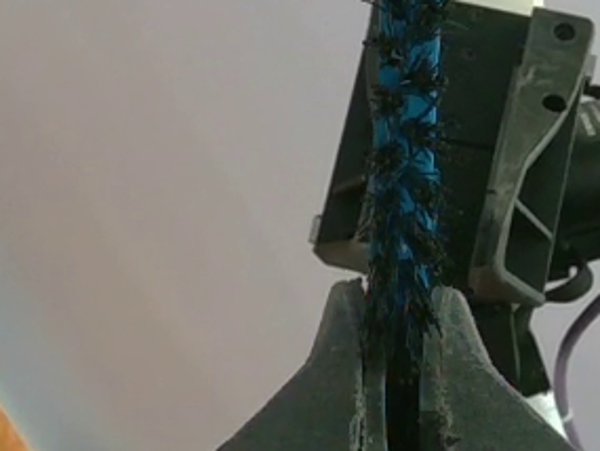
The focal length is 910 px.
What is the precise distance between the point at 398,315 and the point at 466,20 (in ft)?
0.715

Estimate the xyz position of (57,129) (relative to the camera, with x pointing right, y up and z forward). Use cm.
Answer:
(-22.7, 9.2, 90.0)

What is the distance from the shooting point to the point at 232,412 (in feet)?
3.071

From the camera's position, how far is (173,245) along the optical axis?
906 millimetres

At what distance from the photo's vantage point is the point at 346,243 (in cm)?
28.3

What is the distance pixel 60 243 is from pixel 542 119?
720 millimetres

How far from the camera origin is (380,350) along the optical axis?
0.110 m

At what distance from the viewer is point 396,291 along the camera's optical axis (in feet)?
0.393

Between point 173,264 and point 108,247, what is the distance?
0.066m

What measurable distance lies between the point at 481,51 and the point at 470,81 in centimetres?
1.2

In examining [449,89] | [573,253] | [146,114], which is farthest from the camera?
[146,114]

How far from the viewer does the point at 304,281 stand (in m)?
0.891

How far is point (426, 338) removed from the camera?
0.114 metres

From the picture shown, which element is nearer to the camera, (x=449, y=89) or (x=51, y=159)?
(x=449, y=89)

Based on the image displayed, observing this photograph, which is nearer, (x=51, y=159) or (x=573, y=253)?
(x=573, y=253)

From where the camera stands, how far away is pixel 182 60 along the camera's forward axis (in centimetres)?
86.3

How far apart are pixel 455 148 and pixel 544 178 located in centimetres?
3.2

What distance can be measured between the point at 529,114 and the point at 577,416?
645mm

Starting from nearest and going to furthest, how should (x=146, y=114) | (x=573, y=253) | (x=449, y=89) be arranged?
(x=449, y=89) → (x=573, y=253) → (x=146, y=114)

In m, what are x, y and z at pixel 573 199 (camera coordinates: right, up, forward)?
(0.117, 0.011, 0.376)

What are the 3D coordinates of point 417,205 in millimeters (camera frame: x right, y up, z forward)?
(15, 3, 115)

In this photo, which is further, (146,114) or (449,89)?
(146,114)

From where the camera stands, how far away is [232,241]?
0.895 metres
